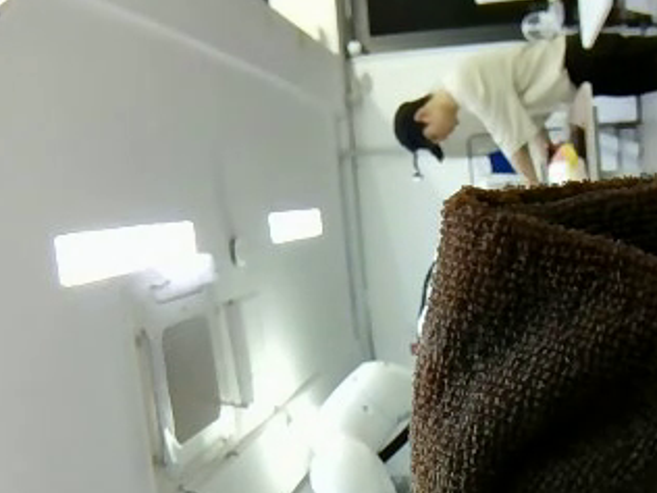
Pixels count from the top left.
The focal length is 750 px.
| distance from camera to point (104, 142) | 2.92 m |
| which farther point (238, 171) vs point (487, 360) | Point (238, 171) |
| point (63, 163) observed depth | 2.66 m |
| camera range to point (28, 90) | 2.49 m |
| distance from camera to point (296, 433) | 4.50 m |
